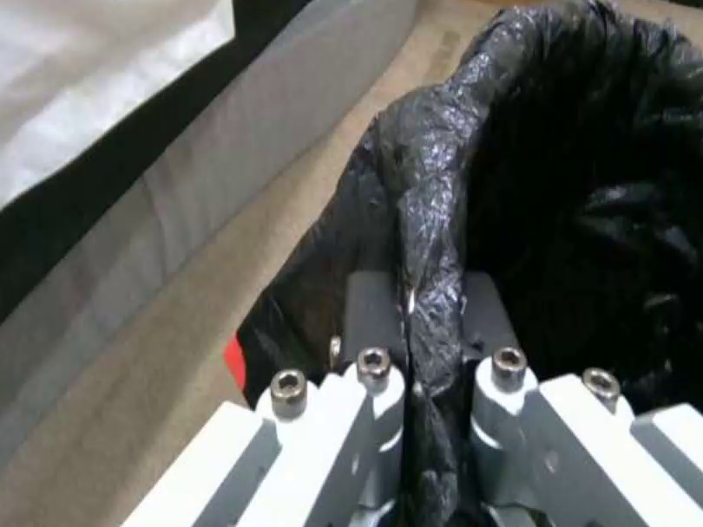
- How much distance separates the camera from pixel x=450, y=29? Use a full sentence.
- Pixel x=450, y=29 appears at a camera distance of 1.133 m.
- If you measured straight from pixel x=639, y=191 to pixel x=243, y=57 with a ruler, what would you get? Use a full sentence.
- The straight-line distance between pixel x=639, y=191 and pixel x=243, y=57 is 0.493 m.
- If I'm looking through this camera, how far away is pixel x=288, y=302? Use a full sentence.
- The depth of pixel x=288, y=302 is 0.175 m.
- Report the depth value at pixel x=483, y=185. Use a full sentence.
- Pixel x=483, y=185 lies at roughly 0.165 m from the camera.
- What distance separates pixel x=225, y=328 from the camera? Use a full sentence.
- The distance from the camera to pixel x=225, y=328 is 0.578 m.
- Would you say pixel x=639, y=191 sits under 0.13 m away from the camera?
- No.
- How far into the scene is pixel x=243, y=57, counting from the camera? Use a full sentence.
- The estimated depth of pixel x=243, y=57 from the camera is 0.557 m.
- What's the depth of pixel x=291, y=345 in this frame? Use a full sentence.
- Pixel x=291, y=345 lies at roughly 0.181 m from the camera.
